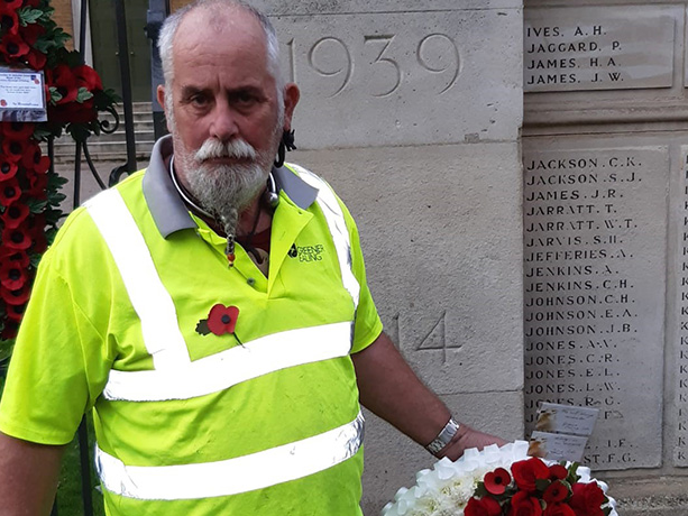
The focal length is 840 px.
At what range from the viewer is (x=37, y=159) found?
2.95 m

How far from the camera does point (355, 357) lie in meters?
2.21

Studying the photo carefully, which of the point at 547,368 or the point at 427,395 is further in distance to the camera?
the point at 547,368

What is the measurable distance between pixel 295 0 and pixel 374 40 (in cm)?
33

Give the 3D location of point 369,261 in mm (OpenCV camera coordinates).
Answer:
(102, 16, 3339)

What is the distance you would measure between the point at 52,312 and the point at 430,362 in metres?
2.02

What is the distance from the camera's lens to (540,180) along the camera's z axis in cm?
366

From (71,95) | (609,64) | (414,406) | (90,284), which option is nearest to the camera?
(90,284)

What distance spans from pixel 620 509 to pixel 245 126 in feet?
9.50

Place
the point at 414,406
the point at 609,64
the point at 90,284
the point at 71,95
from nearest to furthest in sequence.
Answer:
1. the point at 90,284
2. the point at 414,406
3. the point at 71,95
4. the point at 609,64

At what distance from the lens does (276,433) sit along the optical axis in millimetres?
1732

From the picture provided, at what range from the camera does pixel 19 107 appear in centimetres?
282

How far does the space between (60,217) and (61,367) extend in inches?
56.3

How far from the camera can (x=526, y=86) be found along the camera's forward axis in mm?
3607

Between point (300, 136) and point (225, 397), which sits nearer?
point (225, 397)

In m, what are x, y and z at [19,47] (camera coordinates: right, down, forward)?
(-1.07, -0.70, 2.80)

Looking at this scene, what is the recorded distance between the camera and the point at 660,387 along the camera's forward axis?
3849 mm

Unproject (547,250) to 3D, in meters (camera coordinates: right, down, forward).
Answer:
(0.89, -0.03, 3.70)

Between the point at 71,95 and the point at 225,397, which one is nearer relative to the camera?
the point at 225,397

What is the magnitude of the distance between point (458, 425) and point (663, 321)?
6.08ft

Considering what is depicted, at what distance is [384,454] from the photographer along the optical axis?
344 cm

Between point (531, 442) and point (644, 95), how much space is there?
6.43ft

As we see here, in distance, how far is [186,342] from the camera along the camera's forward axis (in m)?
1.69
